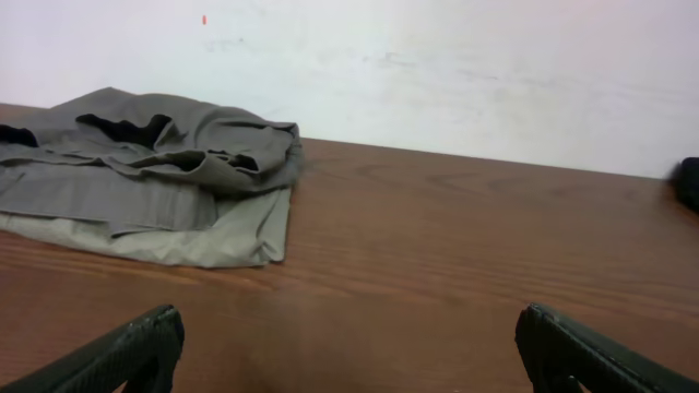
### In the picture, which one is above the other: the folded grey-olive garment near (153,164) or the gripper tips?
The folded grey-olive garment near (153,164).

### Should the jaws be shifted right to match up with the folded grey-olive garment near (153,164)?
Nope.

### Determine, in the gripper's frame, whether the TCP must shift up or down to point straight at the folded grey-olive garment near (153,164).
Down.

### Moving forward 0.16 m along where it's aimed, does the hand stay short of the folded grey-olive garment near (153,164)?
Yep.

